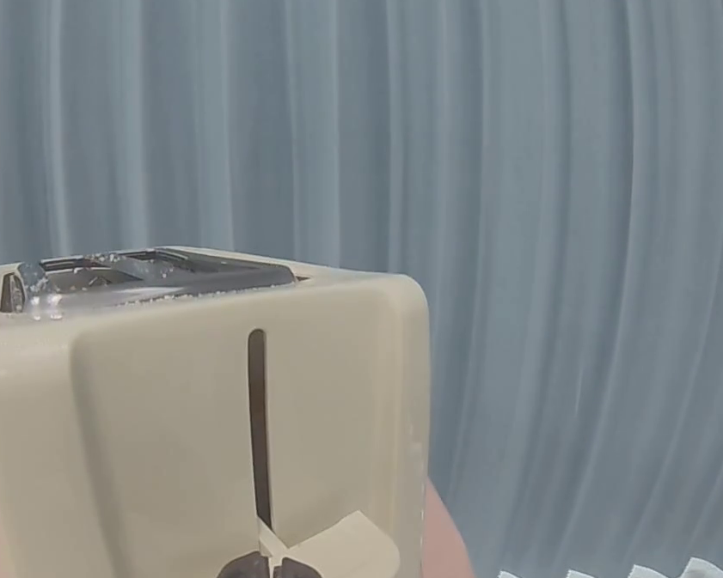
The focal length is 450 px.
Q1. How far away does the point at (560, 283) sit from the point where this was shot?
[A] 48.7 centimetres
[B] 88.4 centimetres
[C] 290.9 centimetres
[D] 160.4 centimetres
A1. B

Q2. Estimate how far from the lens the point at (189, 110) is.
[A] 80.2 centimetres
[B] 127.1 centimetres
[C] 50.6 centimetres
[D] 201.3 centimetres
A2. A

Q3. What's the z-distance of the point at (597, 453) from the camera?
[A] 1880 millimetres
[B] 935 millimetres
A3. B

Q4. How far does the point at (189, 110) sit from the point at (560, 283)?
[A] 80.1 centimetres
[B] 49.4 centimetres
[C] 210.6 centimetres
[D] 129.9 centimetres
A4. A

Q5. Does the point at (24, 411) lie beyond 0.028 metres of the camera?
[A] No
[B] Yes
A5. B

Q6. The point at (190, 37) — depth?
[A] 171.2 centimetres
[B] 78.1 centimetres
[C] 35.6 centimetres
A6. B

